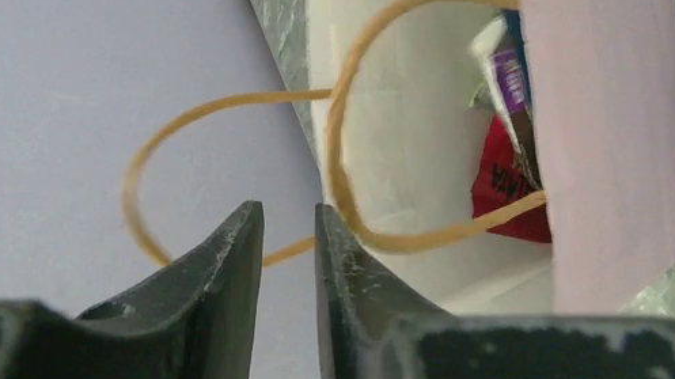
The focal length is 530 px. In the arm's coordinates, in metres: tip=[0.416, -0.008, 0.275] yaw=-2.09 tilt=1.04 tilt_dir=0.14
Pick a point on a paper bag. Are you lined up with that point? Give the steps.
Paper bag: at (421, 125)
Where the gripper would land if it went straight down: (626, 145)
Error right in the image ≈ -0.042 m
Error up in the image ≈ 0.017 m
Image right, in the arm's axes = (cos(yaw), sin(yaw)) = (cos(-2.09), sin(-2.09)) = (-0.496, -0.868)
Image up, in the arm's axes = (-sin(yaw), cos(yaw)) = (0.868, -0.496)
Move = error right * image right + error up * image up = -0.042 * (-0.496, -0.868) + 0.017 * (0.868, -0.496) = (0.036, 0.028) m
Goal = tip + move = (0.416, -0.008) + (0.036, 0.028) = (0.452, 0.020) m
Distance to move = sqrt(0.036^2 + 0.028^2) = 0.046 m
Lined up (within 0.02 m)? 0.046 >= 0.02, so no
